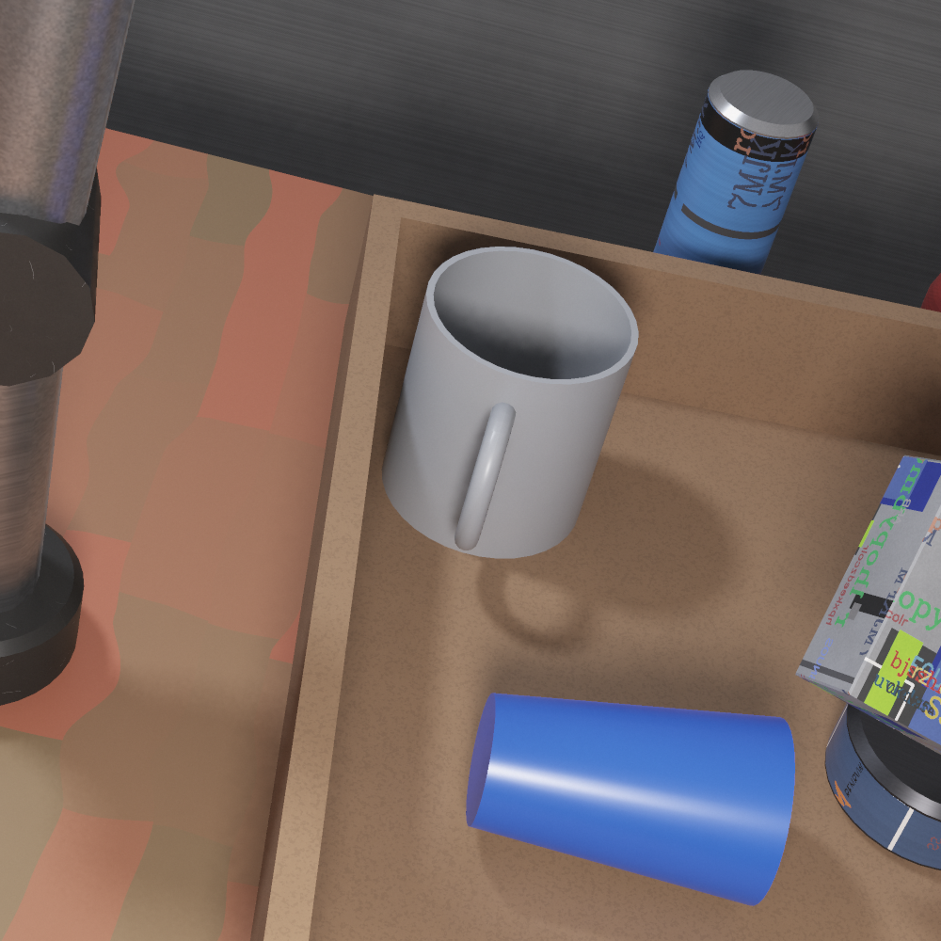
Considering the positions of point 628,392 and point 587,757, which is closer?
point 587,757

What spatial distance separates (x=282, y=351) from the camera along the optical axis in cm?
96.8

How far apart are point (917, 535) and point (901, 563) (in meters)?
0.011

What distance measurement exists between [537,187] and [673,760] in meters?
0.727

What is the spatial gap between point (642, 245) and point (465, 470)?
59.6 cm

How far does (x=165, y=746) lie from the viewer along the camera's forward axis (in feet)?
2.564

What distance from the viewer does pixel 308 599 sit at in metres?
0.796

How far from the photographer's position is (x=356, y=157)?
1408 millimetres

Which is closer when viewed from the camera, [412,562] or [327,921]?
[327,921]

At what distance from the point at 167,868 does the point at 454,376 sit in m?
0.227

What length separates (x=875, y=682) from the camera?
2.369 feet

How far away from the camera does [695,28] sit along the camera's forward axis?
1.317 metres

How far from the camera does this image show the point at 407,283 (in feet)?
3.149

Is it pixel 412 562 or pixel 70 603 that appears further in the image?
pixel 412 562

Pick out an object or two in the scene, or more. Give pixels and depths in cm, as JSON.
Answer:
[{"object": "cup", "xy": [639, 789], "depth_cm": 73.6}]

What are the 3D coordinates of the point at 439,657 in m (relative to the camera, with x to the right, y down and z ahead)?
(-0.012, 0.075, 0.842)

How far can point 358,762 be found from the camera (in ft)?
2.599

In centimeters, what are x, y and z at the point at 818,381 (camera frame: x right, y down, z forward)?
(16.3, -4.2, 98.6)
